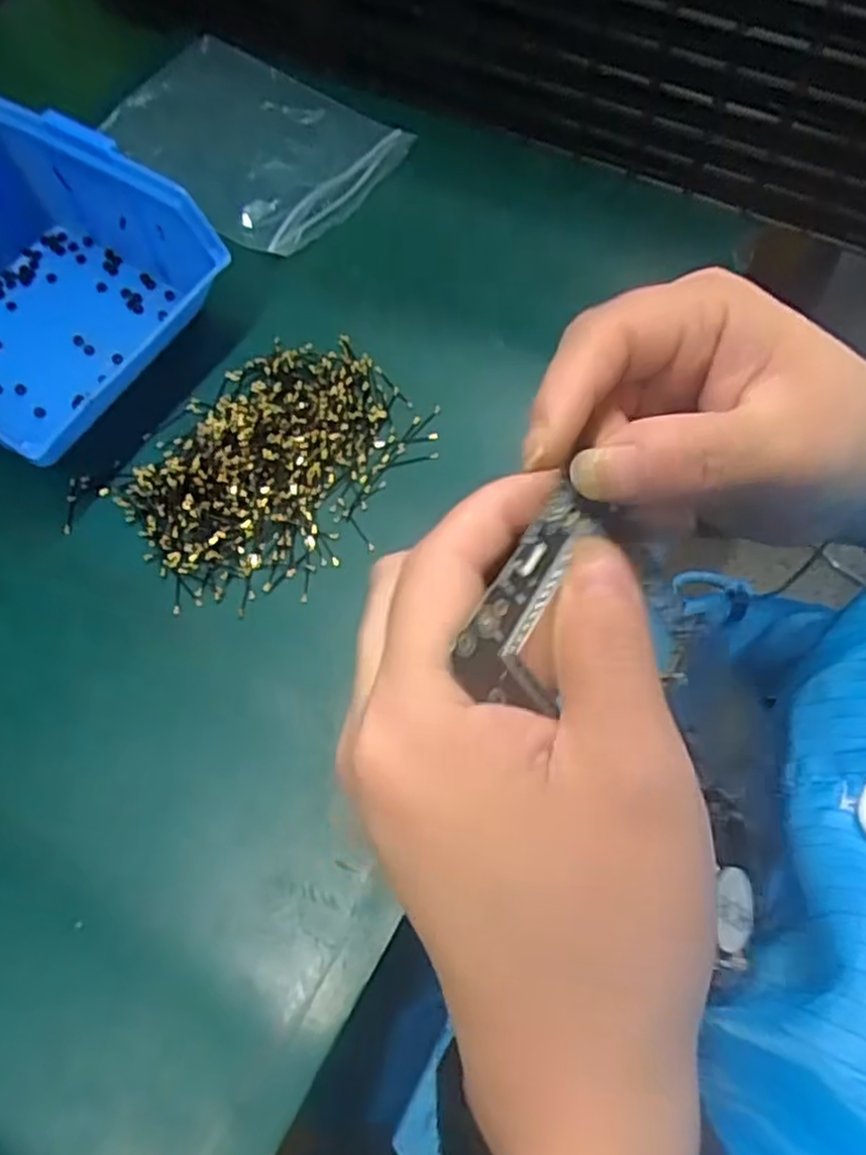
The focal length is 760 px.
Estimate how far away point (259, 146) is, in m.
0.388
